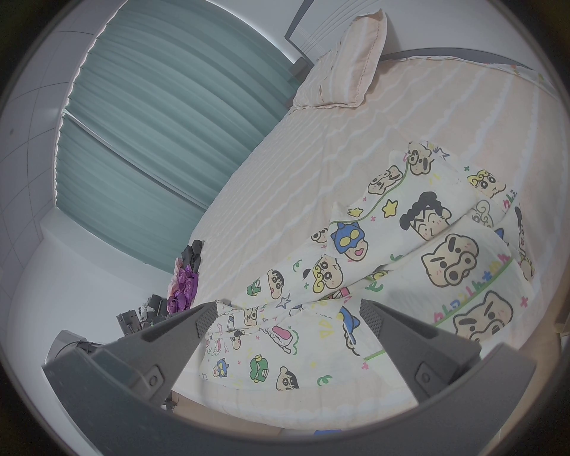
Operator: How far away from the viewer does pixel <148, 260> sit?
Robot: Roughly 193.9 cm
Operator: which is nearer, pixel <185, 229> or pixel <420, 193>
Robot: Pixel <420, 193>
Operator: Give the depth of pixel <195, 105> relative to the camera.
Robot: Roughly 103.9 cm
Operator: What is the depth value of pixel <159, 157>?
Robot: Roughly 121.8 cm
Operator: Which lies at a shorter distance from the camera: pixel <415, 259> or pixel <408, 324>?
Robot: Pixel <408, 324>
